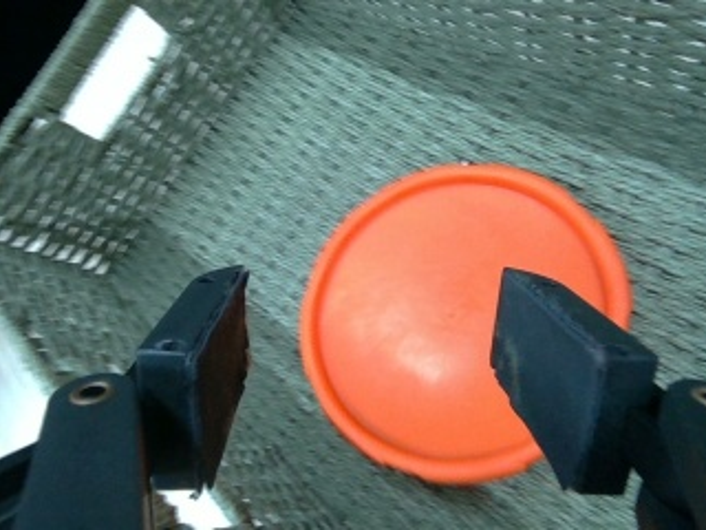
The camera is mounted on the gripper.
Question: Say which is nearer to the lens: point <632, 228> or point <129, 332>.
Answer: Should be point <632, 228>.

Question: The disc @ <462, 321>: more than 20 in from the lens or not?
Answer: nope

Question: Would point <433, 122> be farther from the viewpoint than point <490, 400>?
Answer: yep

Question: Length of the straight line joining the disc @ <462, 321> and point <433, 122>?
Answer: Close to 4.7 in.

Question: Depth estimate for point <497, 67>, please.
Answer: The camera is 10.7 in from point <497, 67>.

Question: Give me the direct distance from point <129, 332> to point <490, 400>.
Answer: 8.3 in or so.

Question: Work out how far point <274, 259> is from the camera's viewpoint.
Answer: It's 11.6 in away.

Question: For this image, determine the depth of point <118, 120>.
Answer: 11.5 in, roughly.

